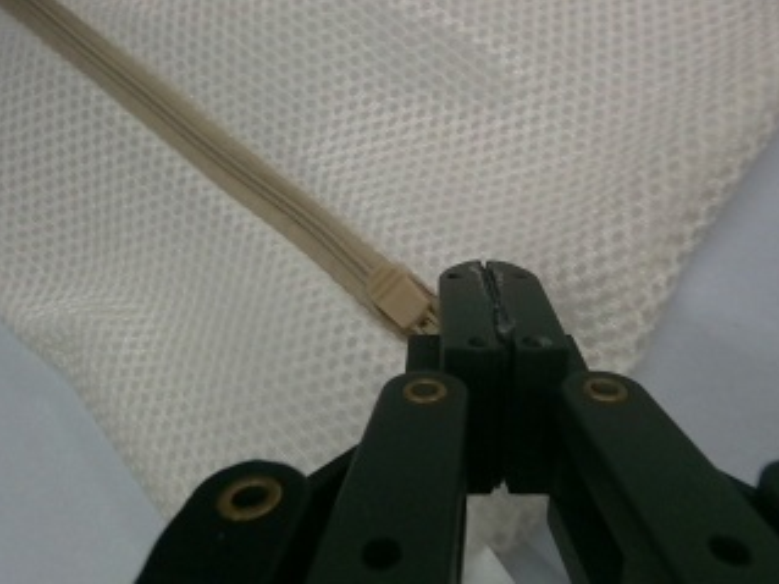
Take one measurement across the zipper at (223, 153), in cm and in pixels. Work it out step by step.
Real span ≈ 1.3 cm
Endpoints: (207, 174), (235, 140)
Span in pixels = √((235 − 207)² + (174 − 140)²) = 44 px
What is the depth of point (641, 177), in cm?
11.7
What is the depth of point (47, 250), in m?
0.168
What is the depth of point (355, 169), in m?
0.152
